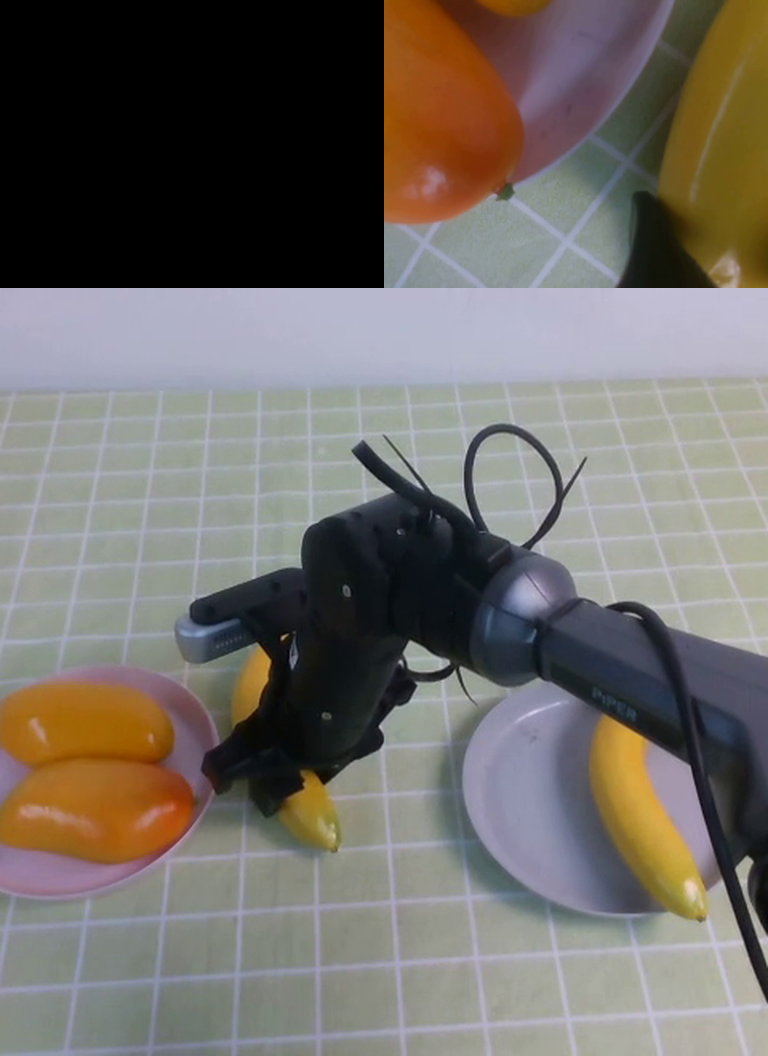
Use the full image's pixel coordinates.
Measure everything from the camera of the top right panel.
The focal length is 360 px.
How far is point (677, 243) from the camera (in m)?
0.084
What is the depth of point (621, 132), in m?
0.132
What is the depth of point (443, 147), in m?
0.095
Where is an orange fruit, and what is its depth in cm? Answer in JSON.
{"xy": [438, 120], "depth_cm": 9.4}
